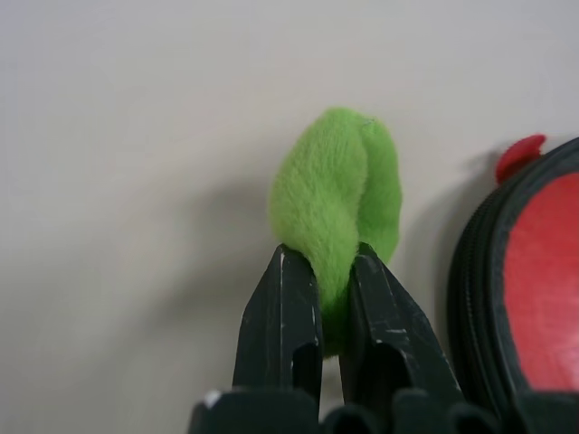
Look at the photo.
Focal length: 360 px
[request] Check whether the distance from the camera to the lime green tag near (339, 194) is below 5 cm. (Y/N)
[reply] N
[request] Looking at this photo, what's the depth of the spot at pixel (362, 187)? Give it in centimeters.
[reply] 8.6 cm
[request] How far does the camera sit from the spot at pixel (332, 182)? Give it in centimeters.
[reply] 7.9 cm
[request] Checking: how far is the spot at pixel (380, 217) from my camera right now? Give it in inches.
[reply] 3.8 in
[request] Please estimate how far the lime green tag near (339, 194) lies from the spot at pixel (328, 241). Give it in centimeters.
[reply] 1.2 cm
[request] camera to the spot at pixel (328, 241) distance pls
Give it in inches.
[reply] 2.9 in
